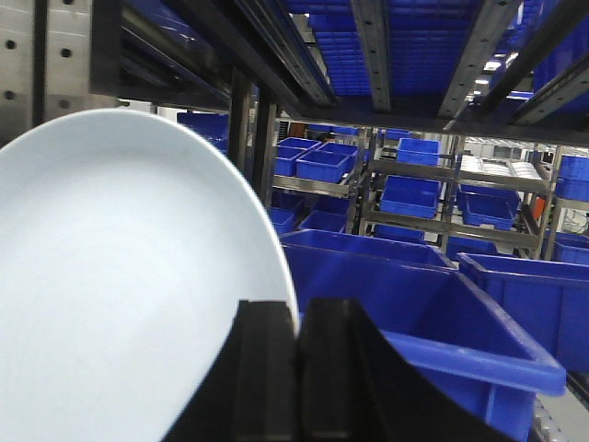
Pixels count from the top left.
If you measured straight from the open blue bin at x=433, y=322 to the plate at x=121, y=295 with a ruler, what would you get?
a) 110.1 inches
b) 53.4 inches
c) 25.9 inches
c
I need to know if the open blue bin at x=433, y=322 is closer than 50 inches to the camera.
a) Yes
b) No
a
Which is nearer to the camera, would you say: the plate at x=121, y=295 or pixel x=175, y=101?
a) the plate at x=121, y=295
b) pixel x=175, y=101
a
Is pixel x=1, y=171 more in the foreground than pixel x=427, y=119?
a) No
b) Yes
b
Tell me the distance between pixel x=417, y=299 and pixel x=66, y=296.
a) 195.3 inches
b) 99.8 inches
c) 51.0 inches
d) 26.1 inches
d
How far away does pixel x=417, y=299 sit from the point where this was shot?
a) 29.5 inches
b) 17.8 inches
a
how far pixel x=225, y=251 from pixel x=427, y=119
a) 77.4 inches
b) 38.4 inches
b
